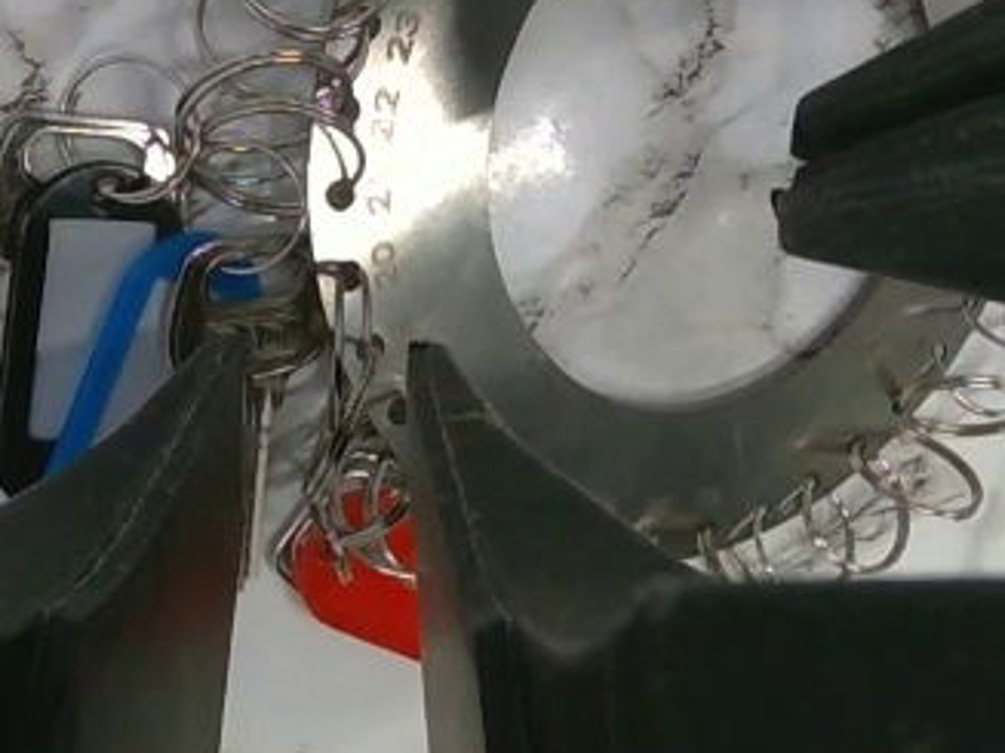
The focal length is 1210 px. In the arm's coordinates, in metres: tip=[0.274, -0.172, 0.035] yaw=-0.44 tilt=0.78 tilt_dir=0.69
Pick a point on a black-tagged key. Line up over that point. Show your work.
Black-tagged key: at (78, 201)
Spot straight below the gripper: (276, 329)
Error right in the image ≈ -0.026 m
Error up in the image ≈ 0.020 m
Image right, in the arm's axes = (cos(yaw), sin(yaw)) = (cos(-0.44), sin(-0.44)) = (0.905, -0.426)
Image up, in the arm's axes = (-sin(yaw), cos(yaw)) = (0.426, 0.905)
Move = error right · image right + error up · image up = -0.026 · (0.905, -0.426) + 0.020 · (0.426, 0.905) = (-0.015, 0.029) m
Goal = tip + move = (0.274, -0.172) + (-0.015, 0.029) = (0.259, -0.143) m
Length of the move = √((-0.015)² + 0.029²) = 0.033 m
Lined up before the move (within 0.02 m)? 0.033 ≥ 0.02, so no
